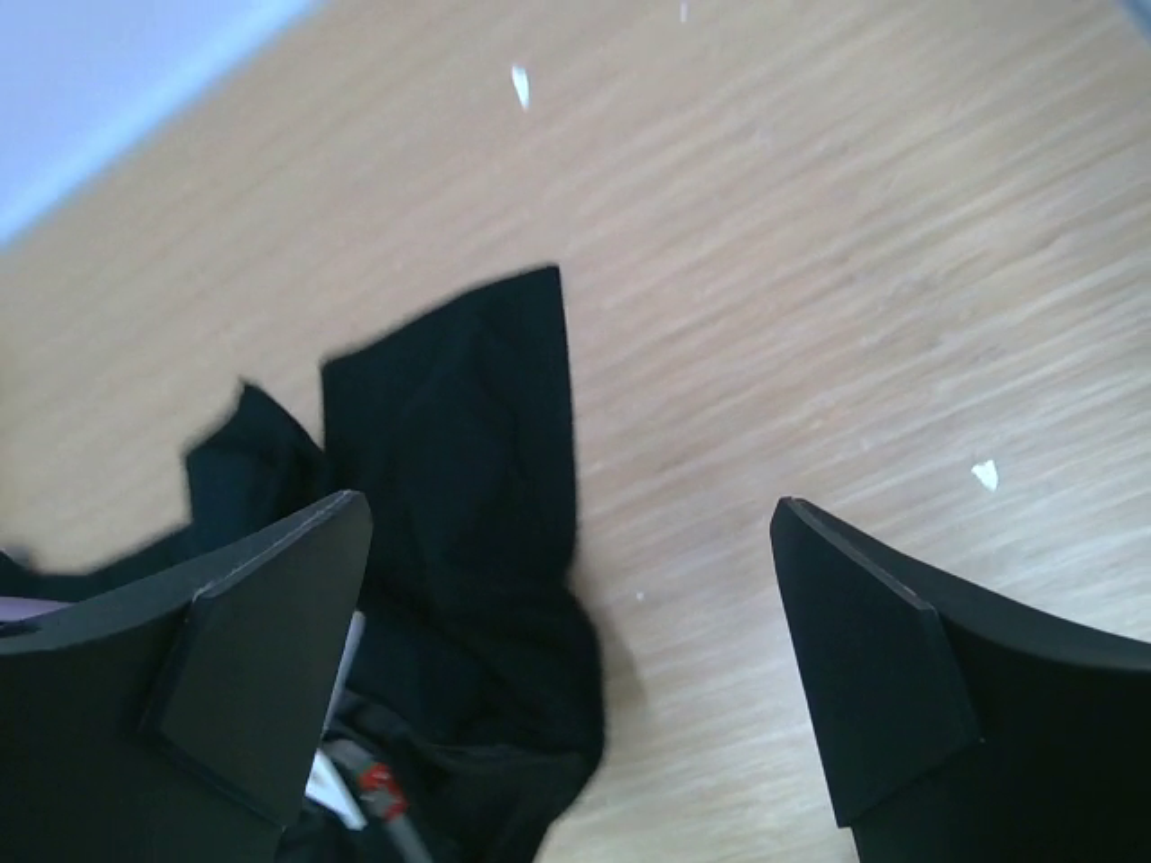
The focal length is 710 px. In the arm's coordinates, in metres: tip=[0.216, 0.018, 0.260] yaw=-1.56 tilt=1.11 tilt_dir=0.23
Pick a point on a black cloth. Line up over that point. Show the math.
Black cloth: pixel (473, 682)
Where the gripper would land: (761, 546)
Offset right in the image ≈ -0.146 m
Offset up in the image ≈ -0.073 m
Image right, in the arm's axes = (cos(yaw), sin(yaw)) = (cos(-1.56), sin(-1.56)) = (0.011, -1.000)
Image up, in the arm's axes = (-sin(yaw), cos(yaw)) = (1.000, 0.011)
Move = offset right × image right + offset up × image up = -0.146 × (0.011, -1.000) + (-0.073) × (1.000, 0.011) = (-0.075, 0.145) m
New position = tip + move = (0.216, 0.018) + (-0.075, 0.145) = (0.141, 0.163) m
Distance to move = √((-0.075)² + 0.145²) = 0.163 m
Lined up before moving (within 0.02 m)? 0.163 ≥ 0.02, so no
